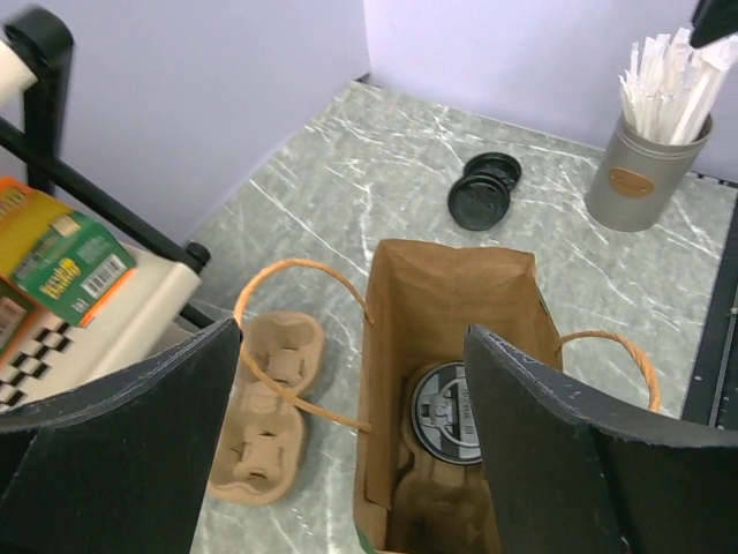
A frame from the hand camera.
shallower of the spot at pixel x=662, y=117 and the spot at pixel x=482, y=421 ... The spot at pixel x=482, y=421.
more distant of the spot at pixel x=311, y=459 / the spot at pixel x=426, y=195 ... The spot at pixel x=426, y=195.
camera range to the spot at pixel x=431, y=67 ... 860 mm.
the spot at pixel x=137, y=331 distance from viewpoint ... 365 mm.
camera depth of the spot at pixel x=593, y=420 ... 71 mm.
